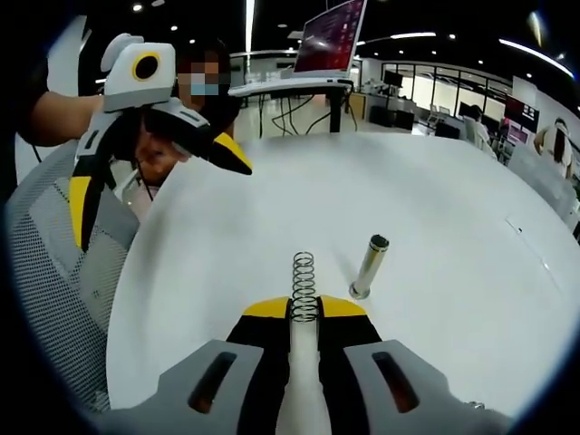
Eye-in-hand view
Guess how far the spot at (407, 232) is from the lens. Approximately 18.7cm.
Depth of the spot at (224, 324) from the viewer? Approximately 11.6cm.
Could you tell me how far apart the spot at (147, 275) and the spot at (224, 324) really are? Approximately 10.3cm.
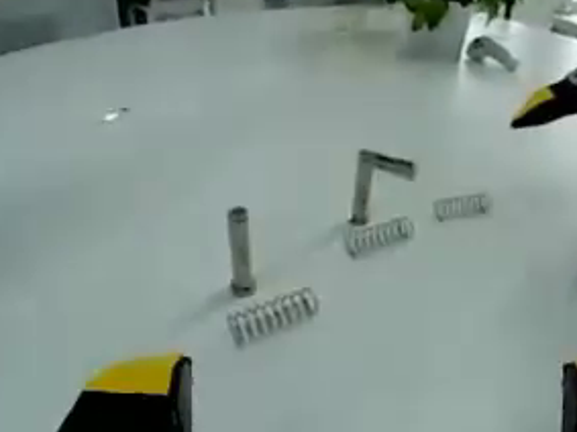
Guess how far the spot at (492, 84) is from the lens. Approximately 67.0cm.
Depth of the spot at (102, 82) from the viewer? Approximately 62.2cm.
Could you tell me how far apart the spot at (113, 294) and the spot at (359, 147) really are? Approximately 28.9cm.
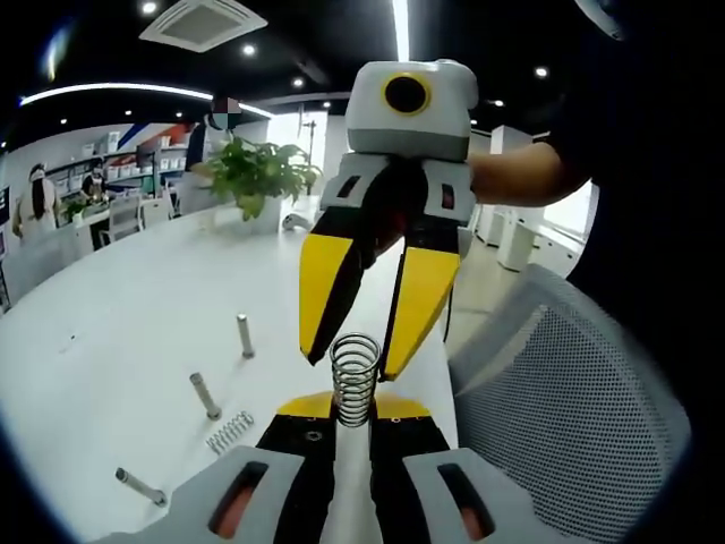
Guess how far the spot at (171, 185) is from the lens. Approximately 334.5cm.
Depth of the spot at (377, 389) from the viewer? Approximately 23.7cm.
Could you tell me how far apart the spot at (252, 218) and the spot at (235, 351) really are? Approximately 54.4cm.
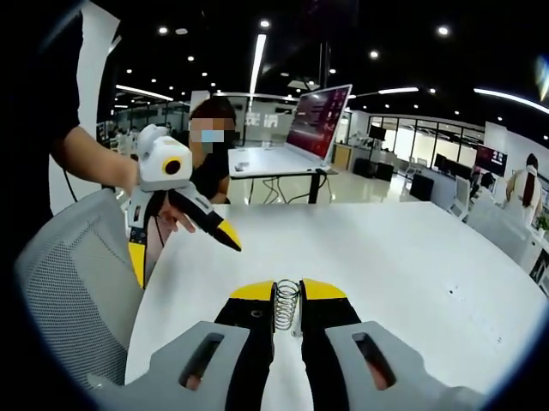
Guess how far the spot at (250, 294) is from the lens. Approximately 8.7cm.
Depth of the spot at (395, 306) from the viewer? Approximately 23.1cm.
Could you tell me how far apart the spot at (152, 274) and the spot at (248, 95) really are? Approximately 593.0cm.
